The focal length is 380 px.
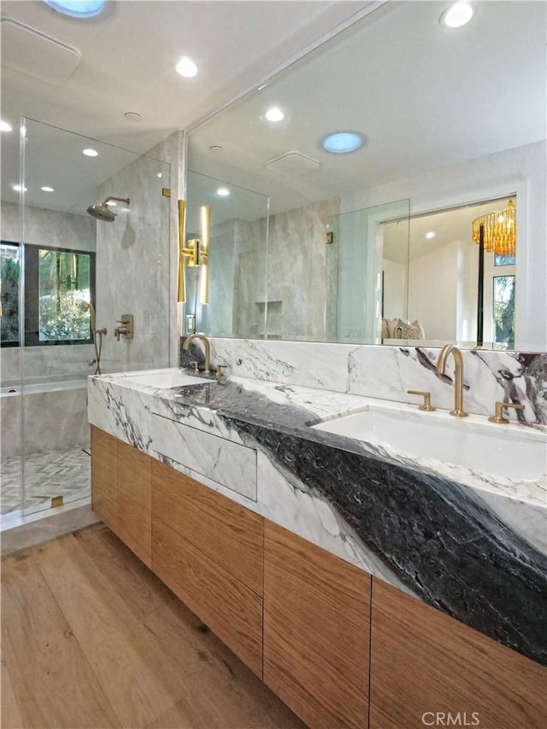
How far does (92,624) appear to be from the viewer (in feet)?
4.61

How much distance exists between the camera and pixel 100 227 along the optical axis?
2844mm

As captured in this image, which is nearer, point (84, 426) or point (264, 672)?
point (264, 672)

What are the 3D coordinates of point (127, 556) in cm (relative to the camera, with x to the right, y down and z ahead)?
(-70, 93, 182)

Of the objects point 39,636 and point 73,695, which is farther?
point 39,636

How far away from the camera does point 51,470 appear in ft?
8.45

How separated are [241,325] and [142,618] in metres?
1.36

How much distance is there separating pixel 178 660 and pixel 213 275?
1786mm

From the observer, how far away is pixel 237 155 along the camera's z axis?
2.03m

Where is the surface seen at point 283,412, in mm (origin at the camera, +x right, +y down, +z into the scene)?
(29, 141, 1109)

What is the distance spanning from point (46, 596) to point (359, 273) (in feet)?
5.98

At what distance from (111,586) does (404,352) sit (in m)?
1.53

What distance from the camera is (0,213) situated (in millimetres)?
3139

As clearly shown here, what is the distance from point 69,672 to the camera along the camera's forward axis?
1206 millimetres

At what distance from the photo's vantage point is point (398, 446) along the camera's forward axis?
1148mm

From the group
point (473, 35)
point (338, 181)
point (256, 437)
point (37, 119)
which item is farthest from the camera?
point (37, 119)

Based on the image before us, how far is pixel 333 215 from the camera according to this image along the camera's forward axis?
5.20 feet

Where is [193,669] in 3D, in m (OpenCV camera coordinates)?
(-0.26, 0.99, 1.22)

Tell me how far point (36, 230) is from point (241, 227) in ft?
5.02

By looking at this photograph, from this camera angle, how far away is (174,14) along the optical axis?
1.44 metres

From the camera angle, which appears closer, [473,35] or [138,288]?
[473,35]

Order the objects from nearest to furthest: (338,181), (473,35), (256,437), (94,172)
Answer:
(256,437) → (473,35) → (338,181) → (94,172)

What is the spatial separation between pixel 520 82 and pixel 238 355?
4.79 ft
